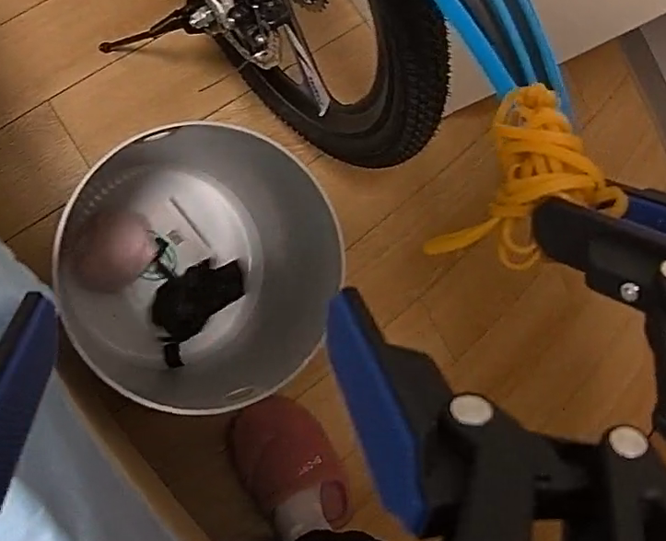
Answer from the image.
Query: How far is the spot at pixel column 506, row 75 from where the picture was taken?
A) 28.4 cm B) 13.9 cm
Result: A
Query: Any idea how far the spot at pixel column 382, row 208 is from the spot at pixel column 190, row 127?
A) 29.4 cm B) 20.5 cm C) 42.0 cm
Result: C
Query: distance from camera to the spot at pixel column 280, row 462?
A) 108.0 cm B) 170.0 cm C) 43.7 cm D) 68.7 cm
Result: D
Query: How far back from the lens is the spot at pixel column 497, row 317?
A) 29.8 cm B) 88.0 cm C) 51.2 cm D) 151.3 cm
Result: B
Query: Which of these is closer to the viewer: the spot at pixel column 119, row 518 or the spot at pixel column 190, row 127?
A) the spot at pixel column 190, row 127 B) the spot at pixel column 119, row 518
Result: B
